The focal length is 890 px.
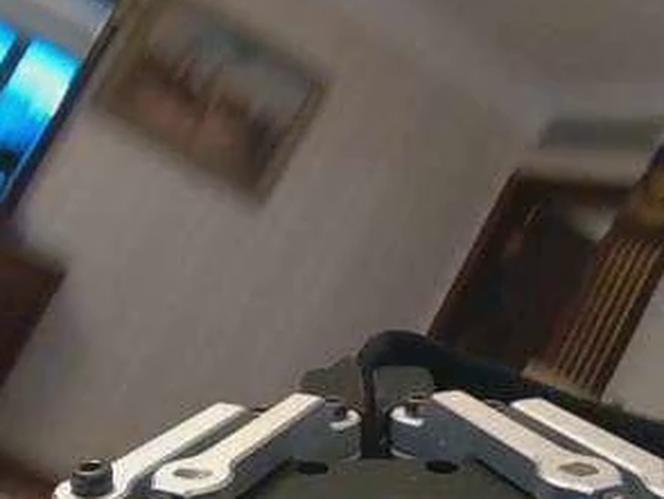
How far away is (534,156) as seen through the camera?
3915mm

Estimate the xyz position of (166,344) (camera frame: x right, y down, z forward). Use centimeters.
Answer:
(-64.7, 36.5, 349.4)

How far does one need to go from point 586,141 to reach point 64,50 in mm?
2099

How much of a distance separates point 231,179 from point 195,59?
0.49 metres

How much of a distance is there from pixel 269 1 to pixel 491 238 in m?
1.39

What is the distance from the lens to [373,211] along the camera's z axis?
3797 millimetres

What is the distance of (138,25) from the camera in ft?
10.77

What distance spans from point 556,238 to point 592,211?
0.764ft

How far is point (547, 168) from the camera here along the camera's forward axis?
3.80m

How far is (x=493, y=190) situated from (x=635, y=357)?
4.088 feet

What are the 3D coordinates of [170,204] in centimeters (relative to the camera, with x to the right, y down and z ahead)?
(-62.3, -17.7, 341.8)

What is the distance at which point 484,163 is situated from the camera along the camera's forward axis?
3.98 m

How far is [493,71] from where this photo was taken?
3.90 m

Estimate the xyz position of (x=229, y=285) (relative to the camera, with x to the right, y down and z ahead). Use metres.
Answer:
(-0.409, 0.139, 3.556)

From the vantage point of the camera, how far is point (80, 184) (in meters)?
3.27

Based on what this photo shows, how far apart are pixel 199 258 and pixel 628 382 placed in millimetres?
1626

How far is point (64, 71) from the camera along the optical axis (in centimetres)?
318.2

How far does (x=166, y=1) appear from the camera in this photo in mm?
3301
